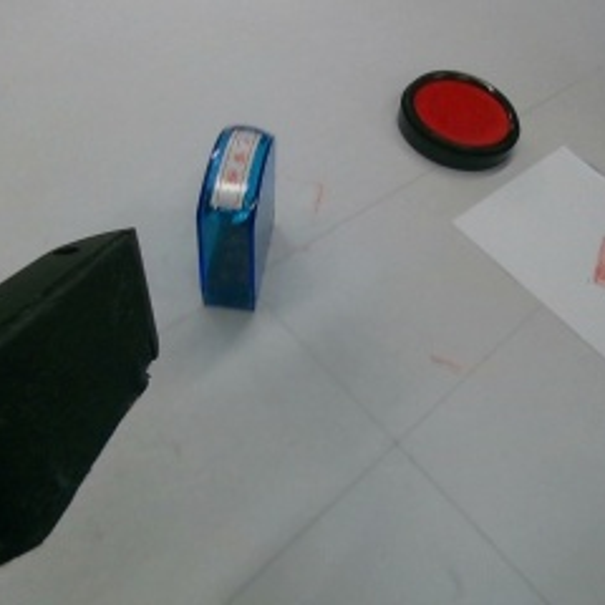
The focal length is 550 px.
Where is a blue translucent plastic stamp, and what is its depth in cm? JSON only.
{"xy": [235, 210], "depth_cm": 18.1}
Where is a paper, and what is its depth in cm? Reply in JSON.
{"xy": [591, 253], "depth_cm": 28.1}
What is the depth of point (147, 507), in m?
0.175
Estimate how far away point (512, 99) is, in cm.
34.2
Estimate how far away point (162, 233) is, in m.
0.235
